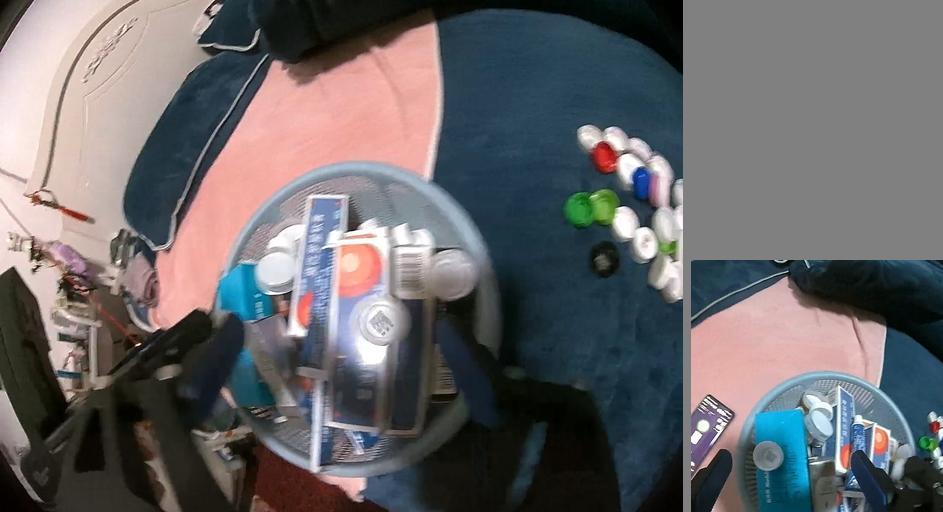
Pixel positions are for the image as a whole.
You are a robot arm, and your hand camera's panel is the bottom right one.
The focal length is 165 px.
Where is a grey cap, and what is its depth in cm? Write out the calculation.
Pixel: (768, 456)
Endpoints: (763, 441), (772, 470)
Span in pixels = √((772 − 763)² + (470 − 441)²) = 30 px
Actual span ≈ 2.9 cm
Distance = focal length × actual span / span in pixels = 165 × 2.9 / 30 = 15.9 cm
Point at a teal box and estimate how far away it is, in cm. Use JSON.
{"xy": [783, 435], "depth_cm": 17.3}
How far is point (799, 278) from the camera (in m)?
0.401
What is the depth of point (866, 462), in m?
0.091
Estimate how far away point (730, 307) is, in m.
0.389
